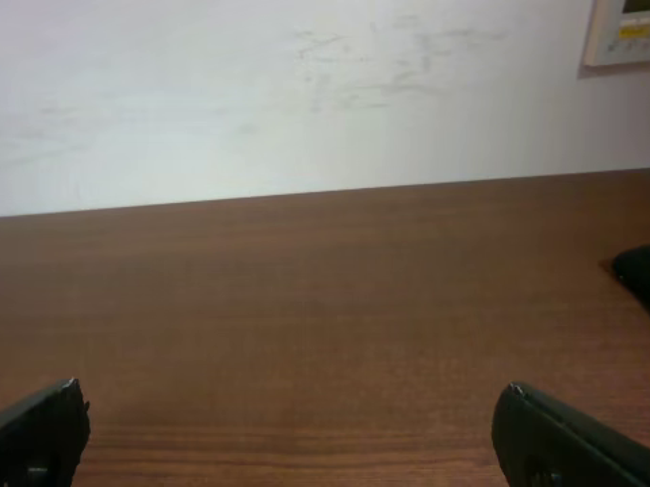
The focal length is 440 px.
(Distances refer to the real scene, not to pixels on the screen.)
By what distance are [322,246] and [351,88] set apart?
21.7cm

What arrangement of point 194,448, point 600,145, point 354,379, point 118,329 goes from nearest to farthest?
1. point 194,448
2. point 354,379
3. point 118,329
4. point 600,145

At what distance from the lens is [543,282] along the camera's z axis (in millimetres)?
414

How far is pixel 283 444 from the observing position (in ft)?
0.913

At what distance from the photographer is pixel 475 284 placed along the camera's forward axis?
41.5 cm

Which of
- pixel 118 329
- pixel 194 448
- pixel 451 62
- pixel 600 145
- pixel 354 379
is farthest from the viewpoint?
pixel 600 145

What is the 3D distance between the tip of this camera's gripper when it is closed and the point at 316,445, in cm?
20.5

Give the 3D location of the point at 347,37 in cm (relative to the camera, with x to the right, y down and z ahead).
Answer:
(2.6, -25.0, 53.3)

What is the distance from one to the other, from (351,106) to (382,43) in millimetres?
82

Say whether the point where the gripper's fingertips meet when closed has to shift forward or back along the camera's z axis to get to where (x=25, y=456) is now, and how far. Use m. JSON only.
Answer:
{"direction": "back", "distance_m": 0.025}

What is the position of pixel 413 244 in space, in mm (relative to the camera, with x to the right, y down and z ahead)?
(95, 1, 484)

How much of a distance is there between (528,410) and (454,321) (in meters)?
0.297

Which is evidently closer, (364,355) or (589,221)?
(364,355)

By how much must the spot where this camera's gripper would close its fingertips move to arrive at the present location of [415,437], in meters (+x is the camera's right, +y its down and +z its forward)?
(0.064, 0.087, 0.185)

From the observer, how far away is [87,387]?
32.5 centimetres

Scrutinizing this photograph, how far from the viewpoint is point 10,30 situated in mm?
504

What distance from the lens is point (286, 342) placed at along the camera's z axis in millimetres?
359

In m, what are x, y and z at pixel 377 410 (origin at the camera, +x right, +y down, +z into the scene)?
(0.035, 0.112, 0.299)

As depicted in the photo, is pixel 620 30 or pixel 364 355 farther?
pixel 620 30

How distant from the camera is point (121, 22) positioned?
1.670ft

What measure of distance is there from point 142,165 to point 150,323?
0.293 metres

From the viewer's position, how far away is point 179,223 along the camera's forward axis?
1.847ft

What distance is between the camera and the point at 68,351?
14.29 inches

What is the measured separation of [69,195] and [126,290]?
0.269 meters

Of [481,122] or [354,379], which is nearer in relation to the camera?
[354,379]

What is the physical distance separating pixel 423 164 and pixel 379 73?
0.137 meters

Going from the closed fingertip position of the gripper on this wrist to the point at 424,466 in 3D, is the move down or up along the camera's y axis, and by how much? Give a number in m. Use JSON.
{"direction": "down", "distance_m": 0.097}
